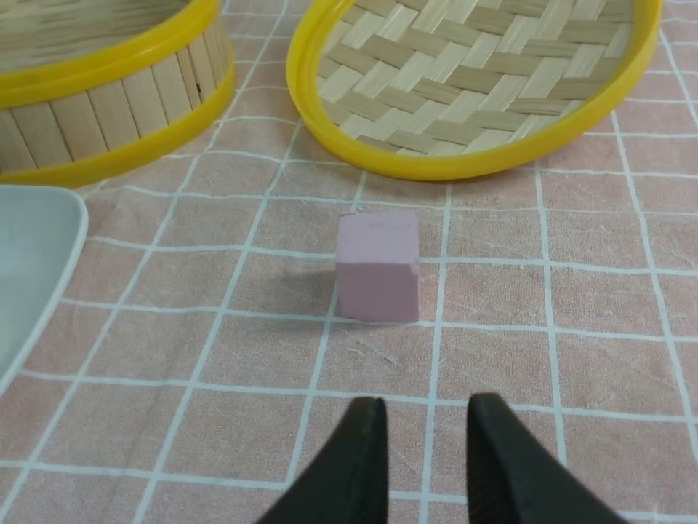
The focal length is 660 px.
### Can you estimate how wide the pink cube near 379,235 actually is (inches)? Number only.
1.3

